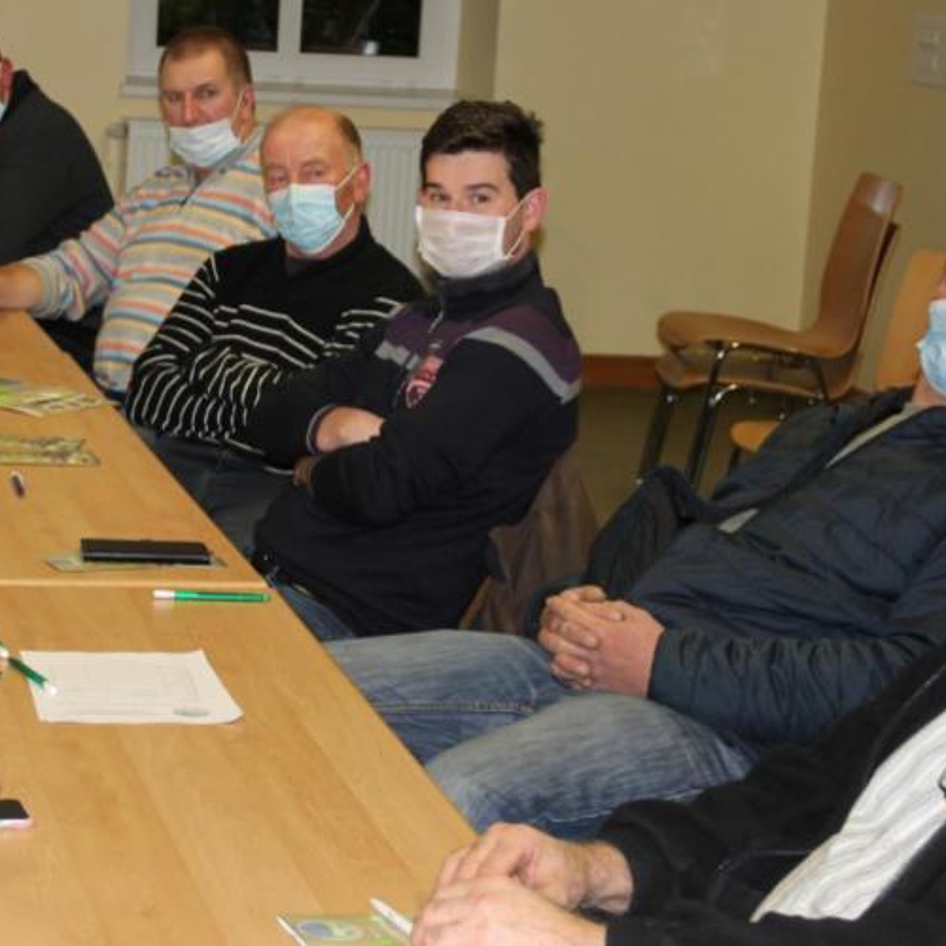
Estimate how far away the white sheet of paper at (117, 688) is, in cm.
252.3
